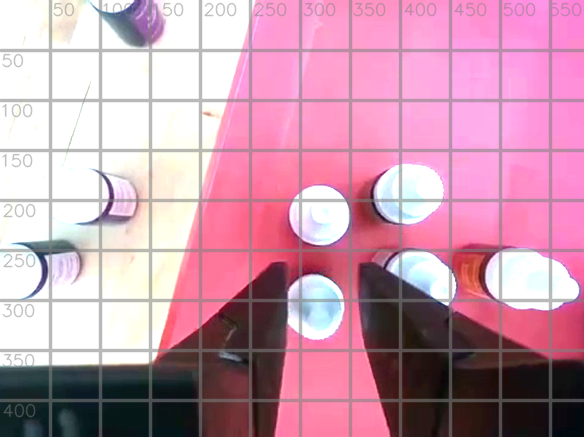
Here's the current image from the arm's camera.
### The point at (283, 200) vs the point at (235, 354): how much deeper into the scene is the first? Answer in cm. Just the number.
9.0

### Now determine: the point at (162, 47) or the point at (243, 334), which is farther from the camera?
point at (162, 47)

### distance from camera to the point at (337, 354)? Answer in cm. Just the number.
14.9

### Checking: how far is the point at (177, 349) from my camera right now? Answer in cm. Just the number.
6.3

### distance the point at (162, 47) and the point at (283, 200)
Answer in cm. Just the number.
7.6

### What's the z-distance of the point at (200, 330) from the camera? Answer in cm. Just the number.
6.8

